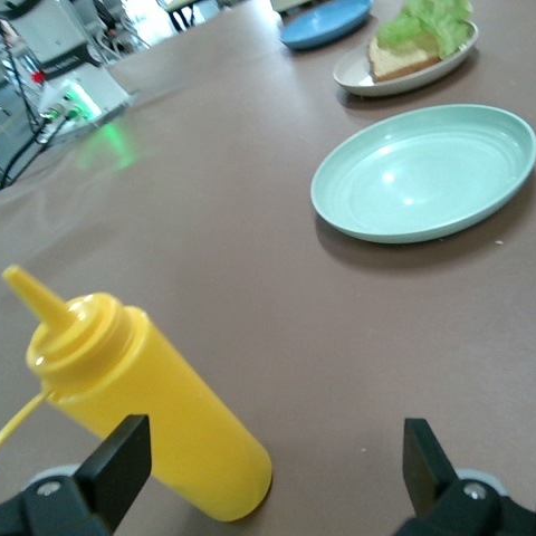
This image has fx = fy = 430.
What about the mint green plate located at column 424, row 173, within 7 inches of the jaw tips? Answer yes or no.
no

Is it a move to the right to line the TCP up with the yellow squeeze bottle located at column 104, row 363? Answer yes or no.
no

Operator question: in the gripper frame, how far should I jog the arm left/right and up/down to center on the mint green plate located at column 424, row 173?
right 4.8 inches, up 4.8 inches

